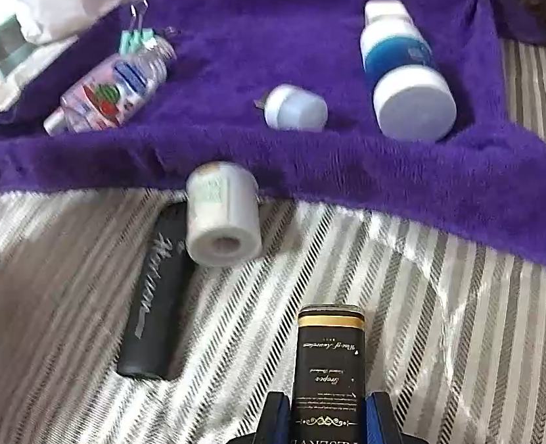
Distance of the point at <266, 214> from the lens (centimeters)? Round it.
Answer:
18 cm
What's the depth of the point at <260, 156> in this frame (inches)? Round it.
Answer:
6 in
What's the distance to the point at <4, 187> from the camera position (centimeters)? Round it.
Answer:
25 cm
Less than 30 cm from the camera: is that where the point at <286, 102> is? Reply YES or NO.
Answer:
YES
